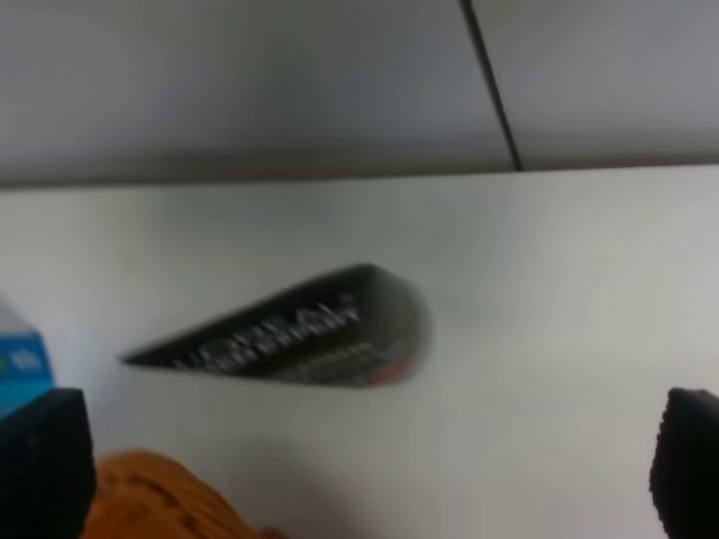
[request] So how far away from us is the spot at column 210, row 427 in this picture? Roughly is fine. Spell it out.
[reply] Thirty-two centimetres
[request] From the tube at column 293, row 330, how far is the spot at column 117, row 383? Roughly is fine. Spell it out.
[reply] Eighteen centimetres
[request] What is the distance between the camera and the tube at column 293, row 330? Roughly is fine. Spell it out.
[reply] Nineteen centimetres
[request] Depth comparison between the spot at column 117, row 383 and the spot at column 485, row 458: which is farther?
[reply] The spot at column 117, row 383
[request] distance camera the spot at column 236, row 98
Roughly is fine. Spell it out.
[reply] Twenty-six centimetres
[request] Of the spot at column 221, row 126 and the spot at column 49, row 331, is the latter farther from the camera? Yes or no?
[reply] Yes
